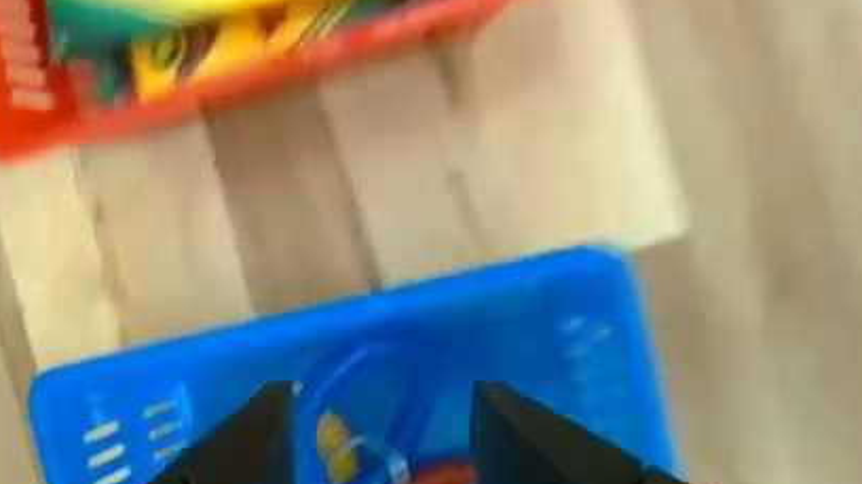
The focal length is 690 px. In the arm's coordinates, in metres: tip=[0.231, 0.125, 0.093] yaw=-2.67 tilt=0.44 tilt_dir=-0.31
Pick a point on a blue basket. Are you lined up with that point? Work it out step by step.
Blue basket: pixel (525, 322)
Where the gripper would land: (475, 333)
Error right in the picture ≈ 0.014 m
Error up in the picture ≈ 0.004 m
Picture right, in the arm's axes = (cos(yaw), sin(yaw)) = (cos(-2.67), sin(-2.67)) = (-0.891, -0.454)
Picture up, in the arm's axes = (-sin(yaw), cos(yaw)) = (0.454, -0.891)
Move = error right × picture right + error up × picture up = 0.014 × (-0.891, -0.454) + 0.004 × (0.454, -0.891) = (-0.011, -0.010) m
Goal = tip + move = (0.231, 0.125) + (-0.011, -0.010) = (0.220, 0.115) m
Distance to move = √((-0.011)² + (-0.010)²) = 0.015 m
Lined up (within 0.02 m)? 0.015 < 0.02, so yes
